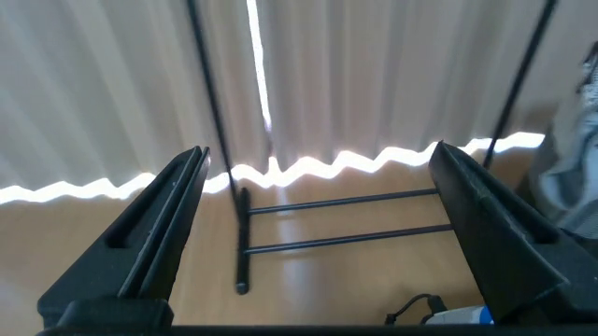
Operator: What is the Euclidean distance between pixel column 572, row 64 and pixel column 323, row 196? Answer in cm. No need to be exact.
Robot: 96 centimeters
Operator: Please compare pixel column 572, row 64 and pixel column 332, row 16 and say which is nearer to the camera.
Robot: pixel column 332, row 16
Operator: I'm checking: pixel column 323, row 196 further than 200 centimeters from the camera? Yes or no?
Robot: no
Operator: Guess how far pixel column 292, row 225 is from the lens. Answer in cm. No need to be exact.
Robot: 99 centimeters
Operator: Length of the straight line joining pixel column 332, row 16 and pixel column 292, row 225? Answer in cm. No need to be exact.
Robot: 64 centimeters
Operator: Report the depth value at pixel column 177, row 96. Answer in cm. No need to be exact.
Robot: 98 centimeters
